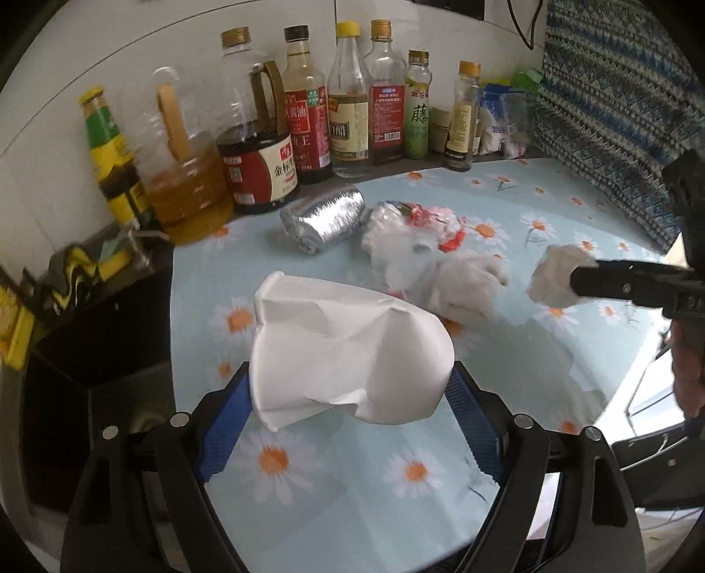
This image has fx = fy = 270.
In this image, the depth of point [164, 180] is roughly 10 inches.
From the lens, point [478, 377] is about 8 inches away.
Measured from the camera, point [232, 83] is 9 inches away.
The camera depth at point [179, 396] is 8 inches.
The z-distance from the camera to point [515, 357] is 8 inches.
